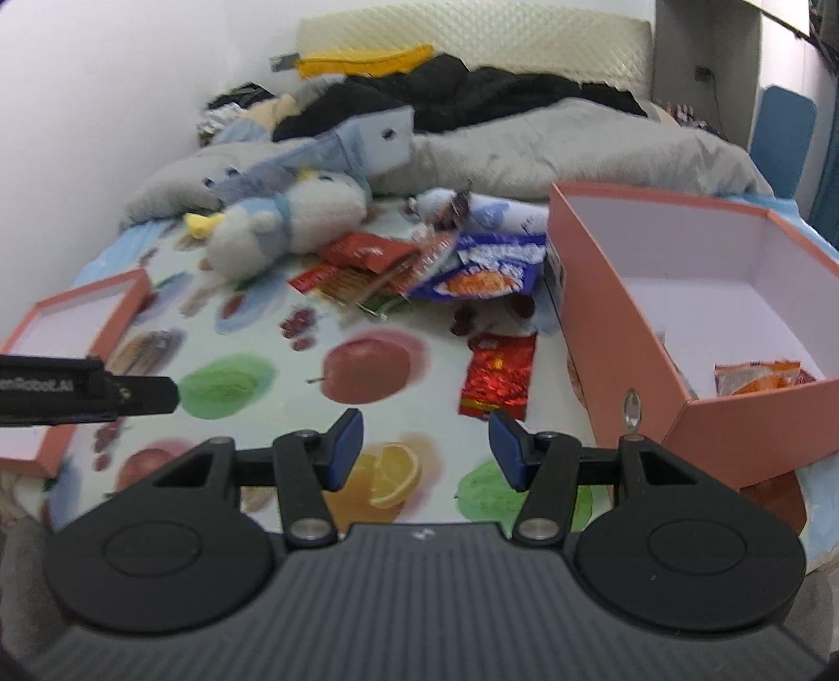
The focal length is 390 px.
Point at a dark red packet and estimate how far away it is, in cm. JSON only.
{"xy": [499, 370], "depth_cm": 31.4}
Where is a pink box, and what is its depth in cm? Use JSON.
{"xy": [735, 287], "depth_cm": 40.6}
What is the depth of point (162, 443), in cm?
27.2
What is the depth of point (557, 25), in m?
1.390
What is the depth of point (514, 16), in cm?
139.2
